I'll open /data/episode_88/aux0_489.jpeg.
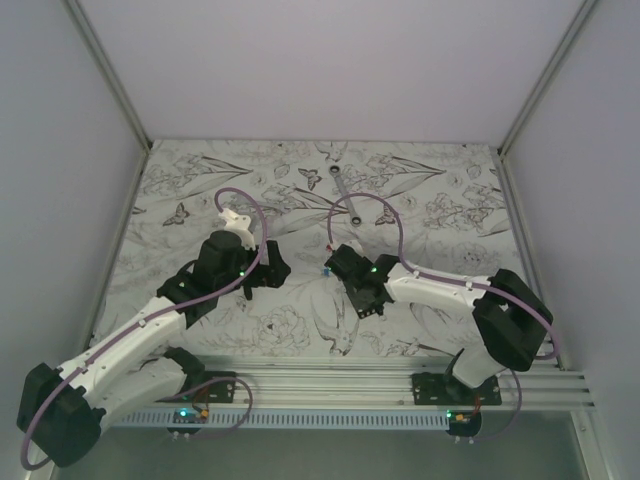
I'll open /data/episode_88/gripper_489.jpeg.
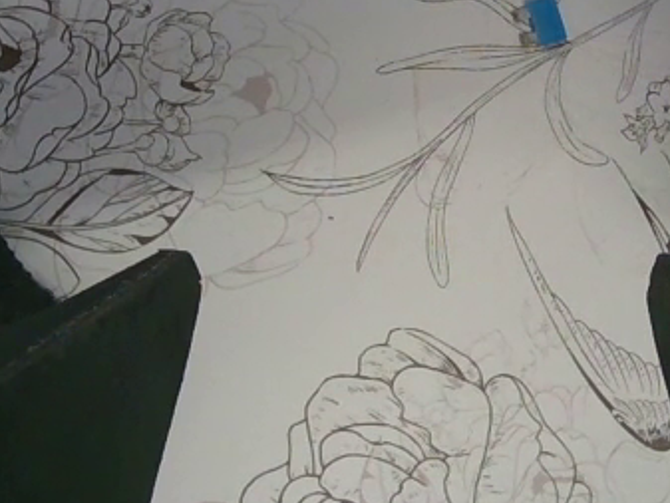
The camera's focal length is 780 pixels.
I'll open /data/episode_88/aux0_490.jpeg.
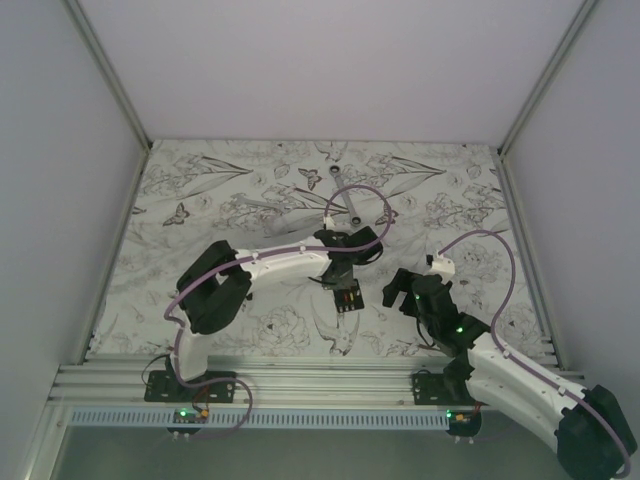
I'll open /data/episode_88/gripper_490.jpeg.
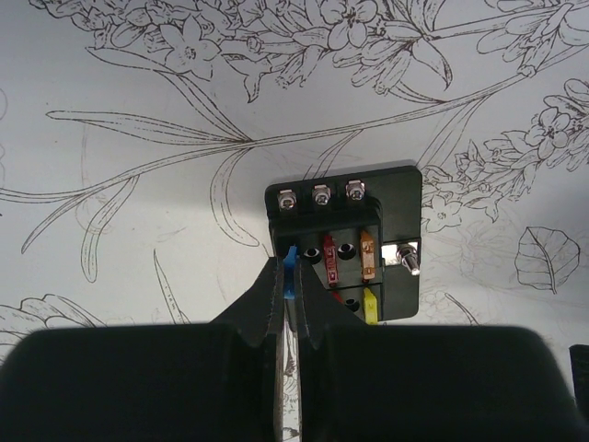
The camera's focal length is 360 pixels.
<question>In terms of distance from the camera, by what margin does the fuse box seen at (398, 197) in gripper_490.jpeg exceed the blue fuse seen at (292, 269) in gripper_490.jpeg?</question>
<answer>That's about 32 mm.</answer>
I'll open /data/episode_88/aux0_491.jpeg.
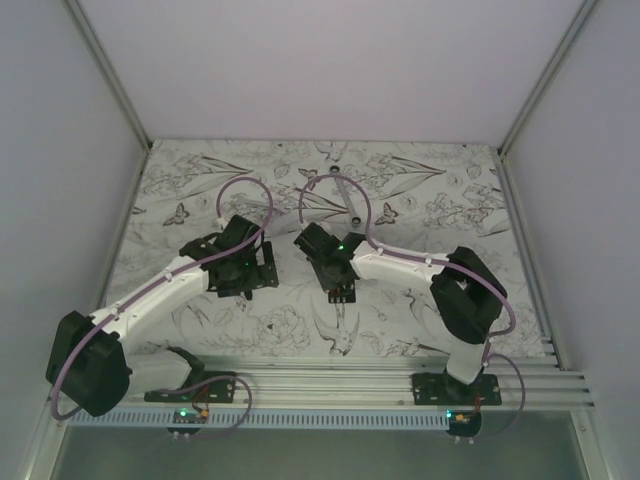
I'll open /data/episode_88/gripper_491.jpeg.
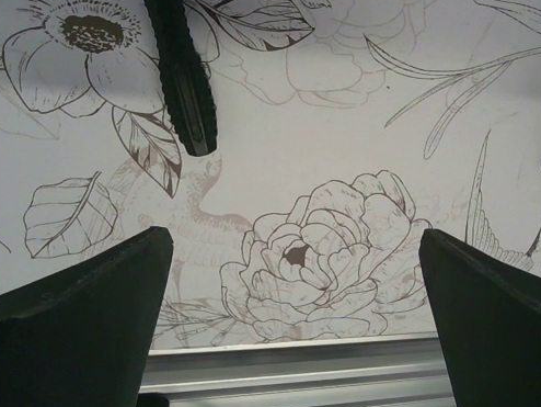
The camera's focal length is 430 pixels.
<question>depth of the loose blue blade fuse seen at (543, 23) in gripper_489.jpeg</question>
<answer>Close to 296 mm.</answer>
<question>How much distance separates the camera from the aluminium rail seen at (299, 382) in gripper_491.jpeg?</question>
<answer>Roughly 313 mm.</answer>
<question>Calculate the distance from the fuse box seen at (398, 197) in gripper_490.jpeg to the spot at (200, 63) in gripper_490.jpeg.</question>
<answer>~100 mm</answer>
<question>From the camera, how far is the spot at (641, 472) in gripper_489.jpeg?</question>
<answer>Around 317 mm.</answer>
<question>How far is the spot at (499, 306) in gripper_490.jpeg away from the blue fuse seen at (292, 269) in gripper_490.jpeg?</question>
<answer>Straight line: 140 mm.</answer>
